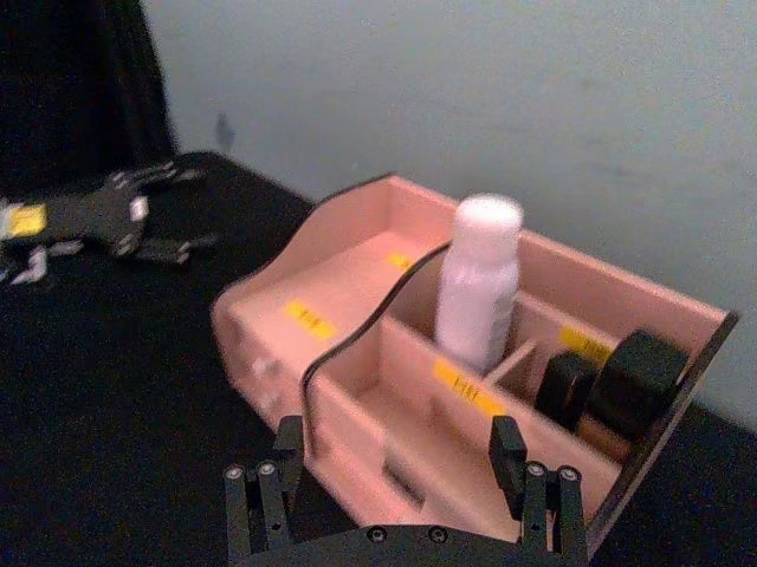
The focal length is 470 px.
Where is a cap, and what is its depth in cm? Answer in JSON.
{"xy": [487, 219], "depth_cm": 23.5}
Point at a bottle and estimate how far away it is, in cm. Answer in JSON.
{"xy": [479, 268], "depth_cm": 24.7}
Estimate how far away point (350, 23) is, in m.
0.494
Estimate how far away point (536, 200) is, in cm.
42.3
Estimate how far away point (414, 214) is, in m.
0.408
